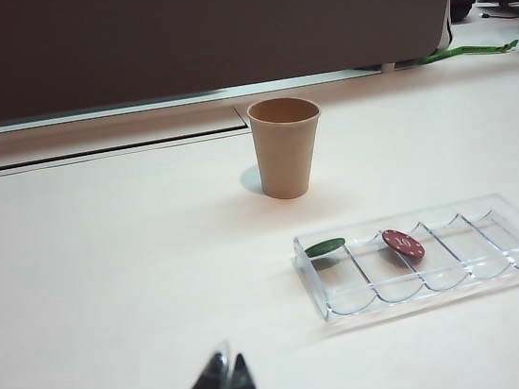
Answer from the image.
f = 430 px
<question>If you stood beside the camera facing the same way as the lens, which side is the tray at (515, 245) on, right or left? Format: JSON</question>
<answer>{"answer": "right"}</answer>
<question>Of the two ends of the x-interval covering the paper cup at (284, 147) and the red chip at (402, 244), which, right or left, is set by the paper cup at (284, 147)? Format: JSON</question>
<answer>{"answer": "left"}</answer>
<question>If you covered the half of the photo that does show the red chip at (402, 244), which half would stay visible, right or left? Format: JSON</question>
<answer>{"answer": "left"}</answer>
